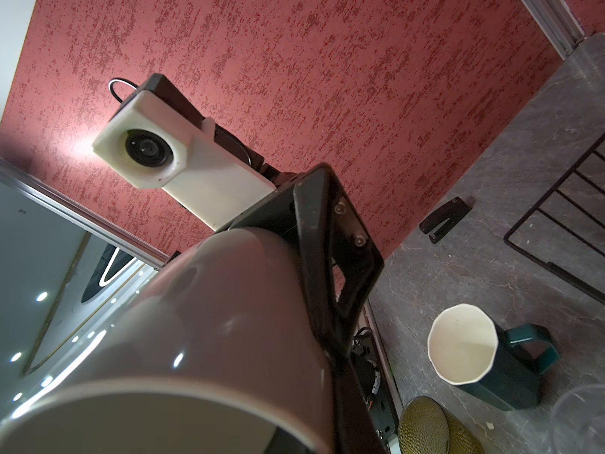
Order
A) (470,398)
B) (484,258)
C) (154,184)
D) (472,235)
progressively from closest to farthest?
(154,184) → (470,398) → (484,258) → (472,235)

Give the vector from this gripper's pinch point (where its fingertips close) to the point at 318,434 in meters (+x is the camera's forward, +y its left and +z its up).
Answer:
(-0.037, 0.004, 0.005)

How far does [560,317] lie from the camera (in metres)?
0.30

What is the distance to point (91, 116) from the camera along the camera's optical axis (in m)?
0.63

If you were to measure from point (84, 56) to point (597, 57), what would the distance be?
40.84 inches

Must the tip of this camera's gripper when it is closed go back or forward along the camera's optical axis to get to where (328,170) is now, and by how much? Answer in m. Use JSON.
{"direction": "forward", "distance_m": 0.028}

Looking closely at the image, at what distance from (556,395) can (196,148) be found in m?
0.42

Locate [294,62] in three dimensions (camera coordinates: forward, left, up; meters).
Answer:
(0.570, 0.016, 0.345)

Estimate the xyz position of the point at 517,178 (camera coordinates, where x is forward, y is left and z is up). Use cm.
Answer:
(45.2, -40.7, 8.5)

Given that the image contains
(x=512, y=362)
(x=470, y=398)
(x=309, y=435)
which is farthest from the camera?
(x=470, y=398)

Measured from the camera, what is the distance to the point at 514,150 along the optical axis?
19.36 inches

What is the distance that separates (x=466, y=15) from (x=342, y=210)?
673mm

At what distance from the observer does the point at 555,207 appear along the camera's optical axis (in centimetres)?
36.8

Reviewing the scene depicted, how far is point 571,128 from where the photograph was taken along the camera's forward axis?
0.41 meters

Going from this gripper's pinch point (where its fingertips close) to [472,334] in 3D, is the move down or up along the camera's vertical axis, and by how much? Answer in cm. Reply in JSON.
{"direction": "down", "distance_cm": 7.3}

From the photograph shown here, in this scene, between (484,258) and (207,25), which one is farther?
(207,25)

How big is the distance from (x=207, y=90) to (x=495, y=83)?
26.91 inches

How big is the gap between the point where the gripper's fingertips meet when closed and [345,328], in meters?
0.02

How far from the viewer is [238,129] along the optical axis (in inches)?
24.68

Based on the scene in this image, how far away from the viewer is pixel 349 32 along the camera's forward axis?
54.6cm

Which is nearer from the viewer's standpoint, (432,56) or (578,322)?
(578,322)

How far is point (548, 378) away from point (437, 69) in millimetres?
586

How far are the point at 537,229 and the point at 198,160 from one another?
1.604 ft

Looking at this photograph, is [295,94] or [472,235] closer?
[472,235]

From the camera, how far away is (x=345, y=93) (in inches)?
23.28

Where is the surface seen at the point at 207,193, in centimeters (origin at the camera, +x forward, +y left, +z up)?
(15.3, 5.5, 1.8)

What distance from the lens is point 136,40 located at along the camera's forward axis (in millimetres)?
563
